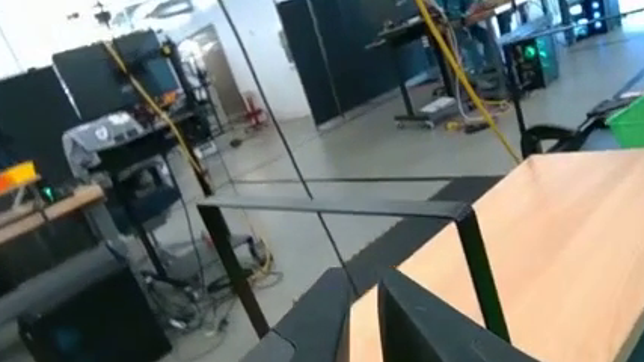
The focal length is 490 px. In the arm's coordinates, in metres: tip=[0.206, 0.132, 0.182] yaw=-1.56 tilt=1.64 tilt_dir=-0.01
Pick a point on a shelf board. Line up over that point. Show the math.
Shelf board: at (588, 231)
Spot straight below the gripper: below the image
Gap right in the image ≈ 0.162 m
Gap up in the image ≈ 0.262 m
Image right, in the arm's axes = (cos(yaw), sin(yaw)) = (cos(-1.56), sin(-1.56)) = (0.011, -1.000)
Image up, in the arm's axes = (-sin(yaw), cos(yaw)) = (1.000, 0.011)
Move = gap right × image right + gap up × image up = 0.162 × (0.011, -1.000) + 0.262 × (1.000, 0.011) = (0.264, -0.159) m
Target = tip + move = (0.206, 0.132) + (0.264, -0.159) = (0.470, -0.027) m
Length of the move = √(0.264² + (-0.159)²) = 0.308 m
Lined up before the move (within 0.02 m)? 0.308 ≥ 0.02, so no
